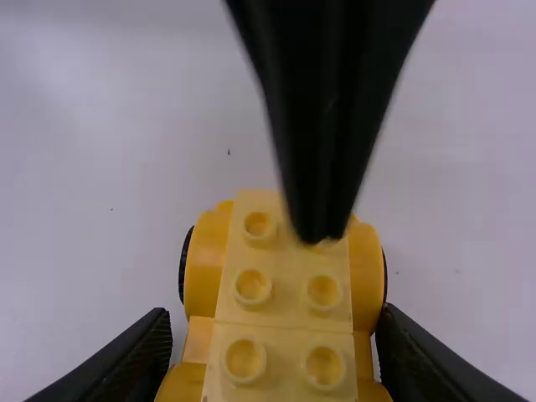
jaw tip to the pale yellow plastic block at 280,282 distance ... 0.025 m.
